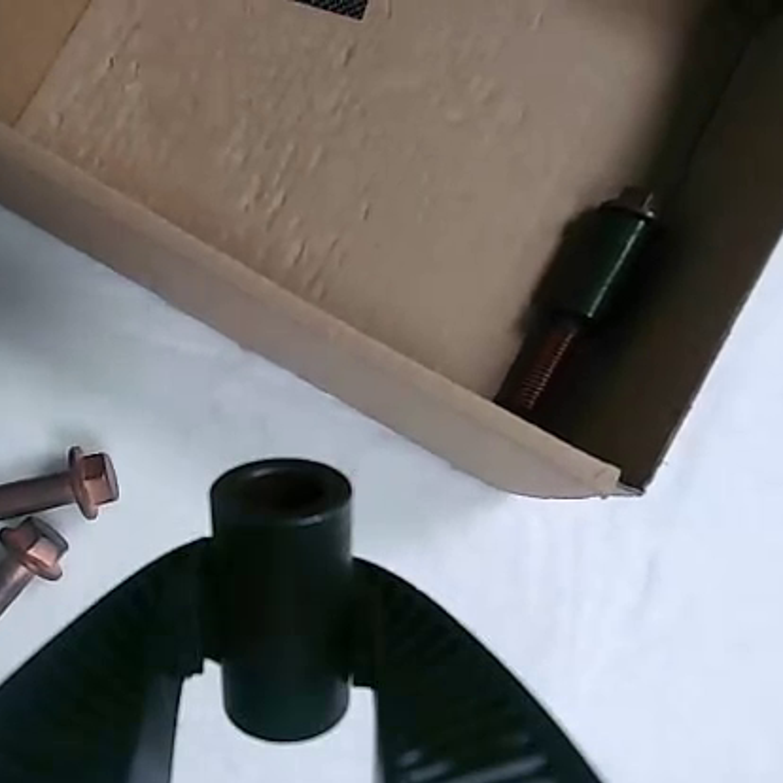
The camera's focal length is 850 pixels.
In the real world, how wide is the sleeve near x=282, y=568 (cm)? About 1.9 cm across.
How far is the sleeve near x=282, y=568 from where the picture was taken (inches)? Roughly 4.7 in from the viewpoint.
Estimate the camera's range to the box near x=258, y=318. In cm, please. About 21.5 cm.
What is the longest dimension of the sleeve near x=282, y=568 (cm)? Around 4.4 cm, longest side.
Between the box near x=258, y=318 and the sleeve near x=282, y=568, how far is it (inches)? Close to 4.3 in.
